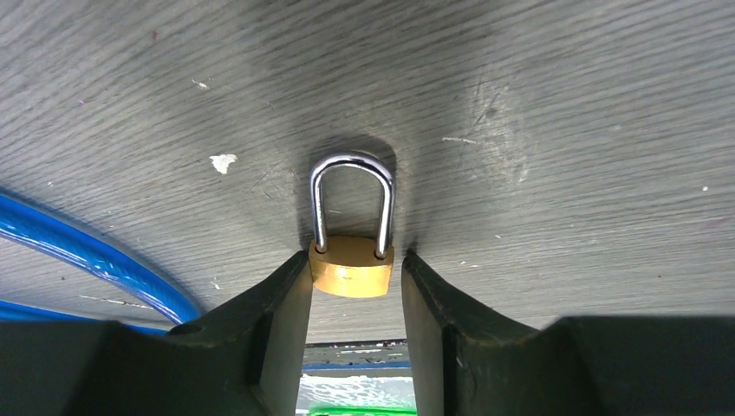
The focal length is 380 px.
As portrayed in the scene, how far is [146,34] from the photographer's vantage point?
0.072m

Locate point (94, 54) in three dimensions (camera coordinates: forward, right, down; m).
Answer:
(0.077, -0.056, -0.033)

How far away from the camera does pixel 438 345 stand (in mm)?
72

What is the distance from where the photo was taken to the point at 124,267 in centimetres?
15.5

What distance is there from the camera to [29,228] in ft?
0.418

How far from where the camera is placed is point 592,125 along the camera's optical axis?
0.279 feet

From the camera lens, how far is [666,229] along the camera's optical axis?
11.9 cm

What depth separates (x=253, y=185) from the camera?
4.48 inches

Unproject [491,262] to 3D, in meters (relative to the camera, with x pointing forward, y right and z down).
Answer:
(0.147, 0.050, 0.019)

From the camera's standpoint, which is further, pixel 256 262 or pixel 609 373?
pixel 256 262

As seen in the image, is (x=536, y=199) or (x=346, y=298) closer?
(x=536, y=199)

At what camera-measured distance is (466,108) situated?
0.083 metres

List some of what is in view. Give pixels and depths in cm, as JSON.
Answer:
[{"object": "small brass padlock", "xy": [351, 269], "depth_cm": 13.3}]

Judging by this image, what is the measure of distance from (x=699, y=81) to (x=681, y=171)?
0.102ft

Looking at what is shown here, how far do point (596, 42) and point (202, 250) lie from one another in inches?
5.76

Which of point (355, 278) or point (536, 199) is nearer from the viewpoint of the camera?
point (536, 199)

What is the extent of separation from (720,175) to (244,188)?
0.130 meters

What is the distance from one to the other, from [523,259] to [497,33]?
0.324ft
